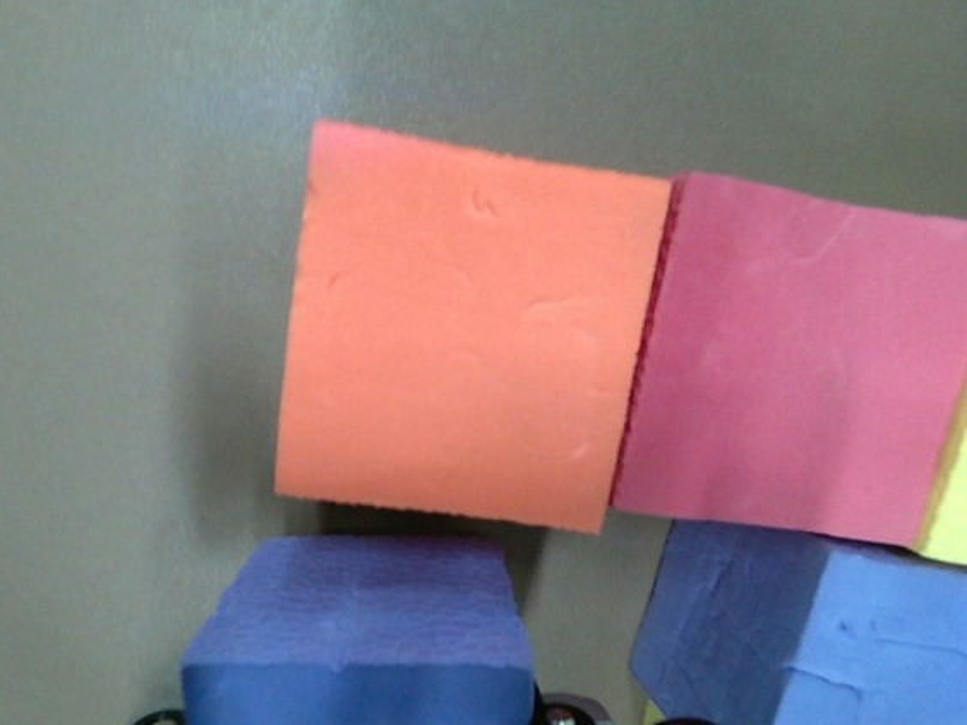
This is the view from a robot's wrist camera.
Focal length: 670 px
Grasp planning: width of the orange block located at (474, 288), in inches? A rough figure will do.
2 inches

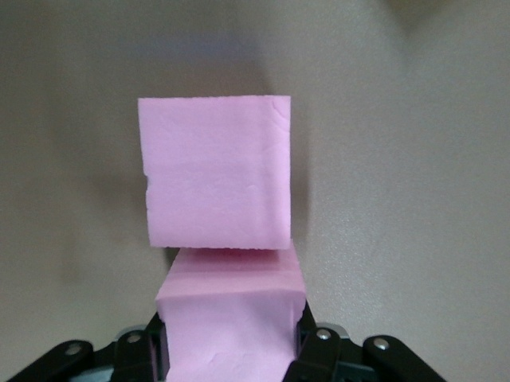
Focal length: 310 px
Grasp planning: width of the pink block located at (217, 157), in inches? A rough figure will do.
2 inches

